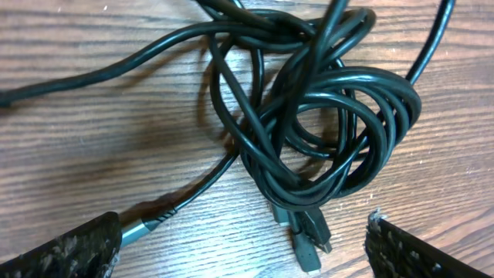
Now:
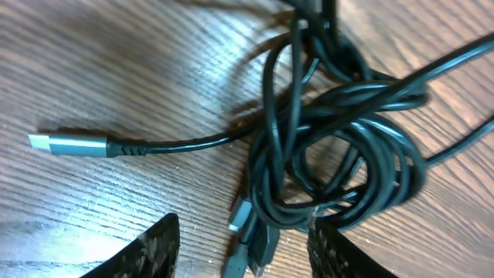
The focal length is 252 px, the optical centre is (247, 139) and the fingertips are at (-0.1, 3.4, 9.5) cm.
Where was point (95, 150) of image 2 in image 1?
[139, 232]
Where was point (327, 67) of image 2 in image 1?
[272, 48]
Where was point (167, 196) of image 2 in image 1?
[216, 230]
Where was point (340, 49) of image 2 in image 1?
[271, 26]
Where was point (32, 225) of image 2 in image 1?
out of view
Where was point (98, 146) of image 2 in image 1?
[139, 228]
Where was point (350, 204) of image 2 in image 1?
[368, 148]
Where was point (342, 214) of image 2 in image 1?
[366, 162]
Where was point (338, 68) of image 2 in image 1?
[281, 43]
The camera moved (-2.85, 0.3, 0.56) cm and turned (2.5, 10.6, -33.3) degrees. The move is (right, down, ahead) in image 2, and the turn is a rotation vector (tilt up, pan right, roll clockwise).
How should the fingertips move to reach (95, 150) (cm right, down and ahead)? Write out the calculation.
In image 1: (139, 232)
Lens distortion: small
Without the rotation = (139, 232) rotated by (-2.5, -10.6, 33.3) degrees = (36, 157)
Disparity in x = 36 - 95 = -59 px
Pixels from centre = 36 - 247 = -211 px
Depth = (focal length × move right - pixels from centre × move ahead) / disparity = (252 × (-2.85) - (-211) × 0.56) / (-59) = (-718.2 - (-118.16)) / (-59) = -600.04 / (-59) = 10.2 cm
Right of the camera = (x - centre x) × depth / focal length = (95 - 247) × 10.2 / 252 = -6.2 cm
Down from the camera = (y - centre y) × depth / focal length = (150 - 139) × 10.2 / 252 = 0.4 cm
Offset = (right, down, depth) - fingertips = (-6.2, 0.4, 10.2) - (-0.1, 3.4, 9.5) = (-6.1, -3.0, 0.7) cm
Between the fingers? no
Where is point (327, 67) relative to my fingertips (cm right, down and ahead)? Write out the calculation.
In image 1: (272, 48)
Lens distortion: small
Without the rotation = (272, 48) rotated by (-2.5, -10.6, 33.3) degrees = (269, 76)
Disparity in x = 269 - 327 = -58 px
Pixels from centre = 269 - 247 = 22 px
Depth = (focal length × move right - pixels from centre × move ahead) / disparity = (252 × (-2.85) - 22 × 0.56) / (-58) = (-718.2 - 12.32) / (-58) = -730.52 / (-58) = 12.6 cm
Right of the camera = (x - centre x) × depth / focal length = (327 - 247) × 12.6 / 252 = 4.0 cm
Down from the camera = (y - centre y) × depth / focal length = (67 - 139) × 12.6 / 252 = -3.6 cm
Offset = (right, down, depth) - fingertips = (4.0, -3.6, 12.6) - (-0.1, 3.4, 9.5) = (4.1, -7.0, 3.1) cm
Between the fingers? no
